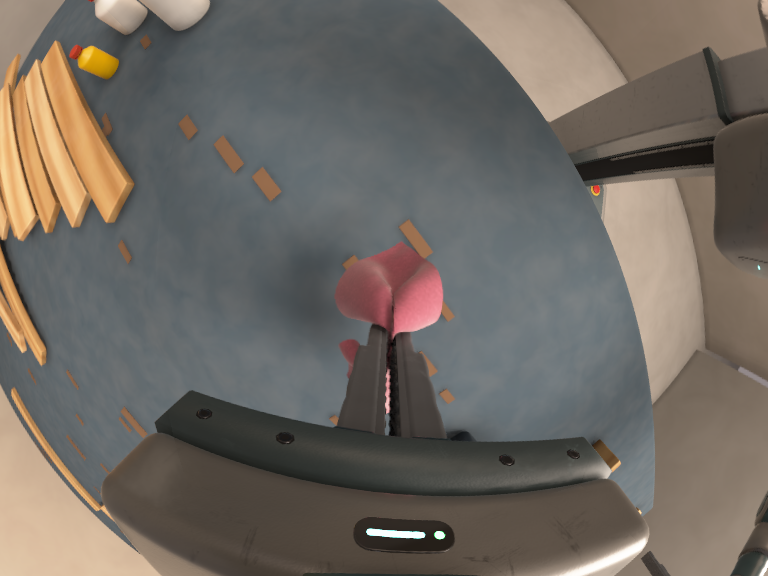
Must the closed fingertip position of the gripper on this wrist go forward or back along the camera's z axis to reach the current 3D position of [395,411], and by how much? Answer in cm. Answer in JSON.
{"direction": "back", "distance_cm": 9.5}

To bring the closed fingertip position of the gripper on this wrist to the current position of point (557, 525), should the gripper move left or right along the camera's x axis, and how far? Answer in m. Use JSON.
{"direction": "right", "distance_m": 0.034}

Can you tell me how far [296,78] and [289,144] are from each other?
0.086 m

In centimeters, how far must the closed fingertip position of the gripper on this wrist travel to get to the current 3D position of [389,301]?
3.2

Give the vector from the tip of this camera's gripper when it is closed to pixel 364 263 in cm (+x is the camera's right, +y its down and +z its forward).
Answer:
(-1.9, -5.7, 3.6)

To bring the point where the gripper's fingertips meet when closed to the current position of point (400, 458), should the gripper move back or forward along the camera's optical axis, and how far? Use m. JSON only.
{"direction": "back", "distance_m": 0.142}

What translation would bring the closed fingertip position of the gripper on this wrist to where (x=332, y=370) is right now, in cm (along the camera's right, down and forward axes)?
(-6.6, 6.3, 13.6)

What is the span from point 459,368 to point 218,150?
15.60 inches

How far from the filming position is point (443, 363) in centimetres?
34.2

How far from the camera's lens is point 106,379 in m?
0.344

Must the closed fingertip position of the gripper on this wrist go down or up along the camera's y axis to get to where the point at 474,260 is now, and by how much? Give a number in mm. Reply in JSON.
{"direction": "up", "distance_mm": 68}

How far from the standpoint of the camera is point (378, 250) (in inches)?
12.28

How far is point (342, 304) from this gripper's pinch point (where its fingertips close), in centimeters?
5.1

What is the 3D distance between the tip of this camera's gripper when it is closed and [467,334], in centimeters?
16.3

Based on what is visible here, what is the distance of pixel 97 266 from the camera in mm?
301

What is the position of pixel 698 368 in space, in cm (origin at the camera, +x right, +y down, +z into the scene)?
(233.3, 59.7, 117.5)

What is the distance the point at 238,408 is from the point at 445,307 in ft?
0.911

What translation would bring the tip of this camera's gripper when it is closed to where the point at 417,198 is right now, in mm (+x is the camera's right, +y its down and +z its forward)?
(33, -133, 96)

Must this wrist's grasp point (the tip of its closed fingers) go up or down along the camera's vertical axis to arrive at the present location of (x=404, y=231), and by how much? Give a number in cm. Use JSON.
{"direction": "up", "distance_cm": 9.7}

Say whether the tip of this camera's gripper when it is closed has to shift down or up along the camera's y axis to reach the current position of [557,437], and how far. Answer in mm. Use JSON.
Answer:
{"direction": "down", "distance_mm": 214}
